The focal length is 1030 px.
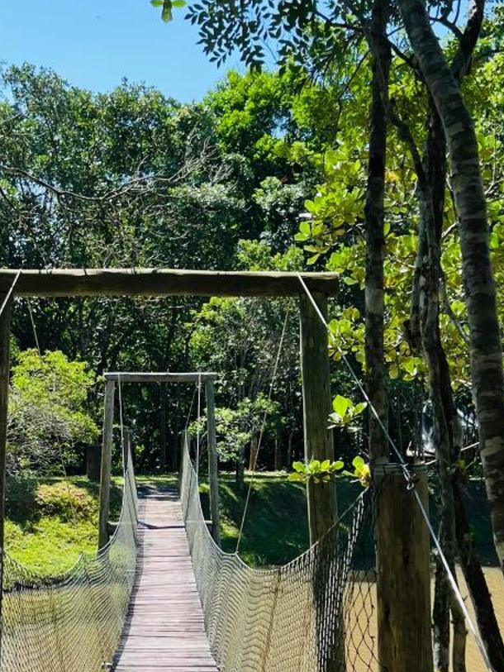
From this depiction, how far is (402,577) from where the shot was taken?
202 centimetres

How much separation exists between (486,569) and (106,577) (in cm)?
1143

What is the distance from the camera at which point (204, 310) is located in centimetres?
1561

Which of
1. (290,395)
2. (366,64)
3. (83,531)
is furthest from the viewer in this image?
(290,395)

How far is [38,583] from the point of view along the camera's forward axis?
11.2ft

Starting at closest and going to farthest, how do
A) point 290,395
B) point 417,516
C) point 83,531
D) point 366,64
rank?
point 417,516, point 366,64, point 83,531, point 290,395

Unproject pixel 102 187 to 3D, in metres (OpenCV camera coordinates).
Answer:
(-2.63, -2.57, 18.12)

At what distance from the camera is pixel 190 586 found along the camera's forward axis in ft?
26.2

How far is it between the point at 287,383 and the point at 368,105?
13.0 m

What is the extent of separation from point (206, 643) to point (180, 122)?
57.4 feet

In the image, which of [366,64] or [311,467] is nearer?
[311,467]

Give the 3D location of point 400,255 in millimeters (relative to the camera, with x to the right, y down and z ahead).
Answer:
(625, -333, 4590)

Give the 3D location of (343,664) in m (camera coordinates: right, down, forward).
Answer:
(0.25, 0.89, 2.76)

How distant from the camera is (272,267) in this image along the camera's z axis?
54.7 feet

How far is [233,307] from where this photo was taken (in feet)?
52.4

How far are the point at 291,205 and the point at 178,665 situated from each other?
1378cm

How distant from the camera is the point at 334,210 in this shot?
15.1ft

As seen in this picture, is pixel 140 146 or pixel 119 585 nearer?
pixel 119 585

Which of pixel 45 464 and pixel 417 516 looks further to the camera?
pixel 45 464

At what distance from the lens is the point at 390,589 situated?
79.9 inches

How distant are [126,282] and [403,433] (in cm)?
1031

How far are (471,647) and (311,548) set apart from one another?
5.98 metres

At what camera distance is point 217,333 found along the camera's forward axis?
1653 cm
